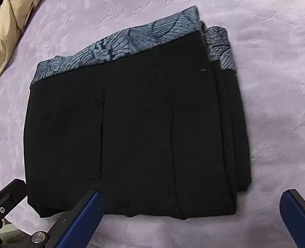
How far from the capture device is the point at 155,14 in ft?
0.91

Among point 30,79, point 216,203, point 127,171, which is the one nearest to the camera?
point 216,203

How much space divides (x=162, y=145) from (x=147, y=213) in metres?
0.07

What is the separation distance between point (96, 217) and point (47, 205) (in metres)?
0.19

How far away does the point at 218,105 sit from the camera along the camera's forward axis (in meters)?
0.16

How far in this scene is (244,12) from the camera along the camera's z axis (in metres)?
0.21

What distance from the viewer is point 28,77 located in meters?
0.40

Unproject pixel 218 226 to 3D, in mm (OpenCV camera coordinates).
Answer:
(64, 105, 189)

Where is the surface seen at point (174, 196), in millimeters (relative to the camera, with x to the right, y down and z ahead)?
(18, 62, 171)

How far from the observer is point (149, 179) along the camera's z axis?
0.609ft

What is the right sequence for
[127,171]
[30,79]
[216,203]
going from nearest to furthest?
[216,203] < [127,171] < [30,79]

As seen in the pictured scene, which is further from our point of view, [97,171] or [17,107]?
[17,107]

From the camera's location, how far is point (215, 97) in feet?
0.54

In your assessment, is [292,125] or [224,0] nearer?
[292,125]

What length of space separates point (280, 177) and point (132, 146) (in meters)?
0.15

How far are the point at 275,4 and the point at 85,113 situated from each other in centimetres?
25.9

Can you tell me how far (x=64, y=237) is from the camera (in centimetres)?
7.4

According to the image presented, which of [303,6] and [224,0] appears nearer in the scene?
[303,6]

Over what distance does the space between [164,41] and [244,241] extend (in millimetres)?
216

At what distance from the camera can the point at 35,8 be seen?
16.80 inches

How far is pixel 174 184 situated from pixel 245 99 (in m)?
0.11

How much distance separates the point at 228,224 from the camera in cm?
18.4

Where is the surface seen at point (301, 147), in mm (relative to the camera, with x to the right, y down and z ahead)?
(140, 22, 162)
